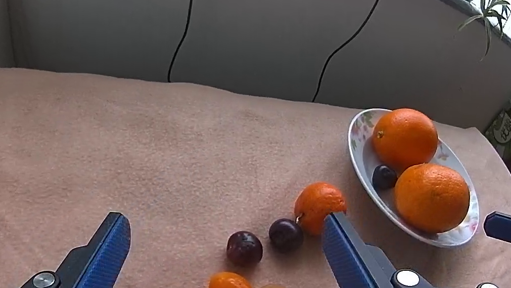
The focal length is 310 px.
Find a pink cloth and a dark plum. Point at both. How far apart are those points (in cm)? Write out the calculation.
Pink cloth: at (12, 163), depth ~ 19.8 cm
Dark plum: at (243, 250), depth ~ 18.6 cm
Gap across the image ~ 18.3 cm
Depth gap = 19.8 - 18.6 = 1.2 cm
Total distance = sqrt(gap across the image**2 + depth gap**2) = sqrt(18.3**2 + 1.2**2) = 18.3 cm
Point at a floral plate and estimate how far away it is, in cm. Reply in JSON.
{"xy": [454, 236], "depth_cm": 22.1}
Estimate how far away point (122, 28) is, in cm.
40.2
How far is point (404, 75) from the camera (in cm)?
52.8
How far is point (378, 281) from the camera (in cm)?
7.1
